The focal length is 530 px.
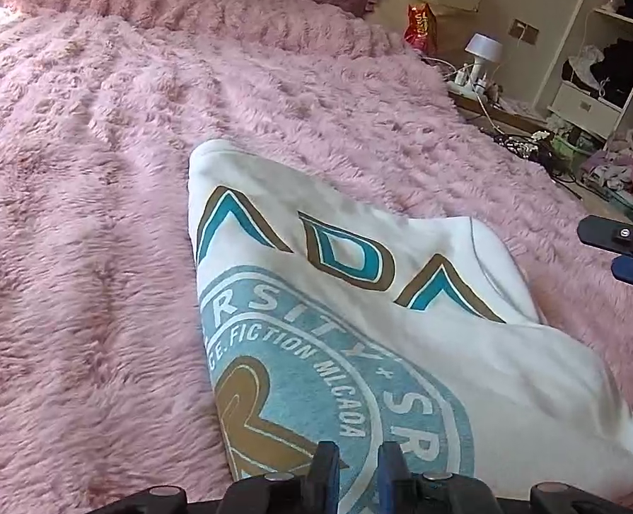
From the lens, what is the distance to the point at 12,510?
157 mm

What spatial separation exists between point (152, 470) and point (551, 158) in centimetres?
138.6

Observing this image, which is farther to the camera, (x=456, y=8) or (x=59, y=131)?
(x=456, y=8)

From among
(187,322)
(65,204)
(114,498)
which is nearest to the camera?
(114,498)

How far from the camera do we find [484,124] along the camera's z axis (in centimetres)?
144.7

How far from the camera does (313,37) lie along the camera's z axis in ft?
4.781

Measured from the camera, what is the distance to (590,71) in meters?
2.375

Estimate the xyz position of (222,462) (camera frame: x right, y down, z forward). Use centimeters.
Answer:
(-4.1, 8.5, 20.7)

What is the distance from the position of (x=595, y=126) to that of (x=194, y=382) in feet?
8.722

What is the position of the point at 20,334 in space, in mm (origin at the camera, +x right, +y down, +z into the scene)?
(-149, 34, 233)

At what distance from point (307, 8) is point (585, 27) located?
1.680 meters

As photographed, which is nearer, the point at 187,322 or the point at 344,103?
the point at 187,322

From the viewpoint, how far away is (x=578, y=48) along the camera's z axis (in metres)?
2.462

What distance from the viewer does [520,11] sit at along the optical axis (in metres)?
2.308

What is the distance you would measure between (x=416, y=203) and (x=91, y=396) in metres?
0.405

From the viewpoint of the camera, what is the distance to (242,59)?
3.596 feet

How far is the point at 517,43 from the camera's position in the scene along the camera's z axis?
2.410 m

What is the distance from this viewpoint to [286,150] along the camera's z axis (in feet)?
1.866

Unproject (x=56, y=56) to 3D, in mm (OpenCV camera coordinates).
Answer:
(-424, -335, 741)

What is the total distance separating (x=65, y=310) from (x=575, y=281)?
47.1cm

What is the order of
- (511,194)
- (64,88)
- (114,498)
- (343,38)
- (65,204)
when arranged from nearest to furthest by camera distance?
(114,498), (65,204), (64,88), (511,194), (343,38)

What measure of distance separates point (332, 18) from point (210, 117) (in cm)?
106.3

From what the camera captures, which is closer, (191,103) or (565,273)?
(565,273)
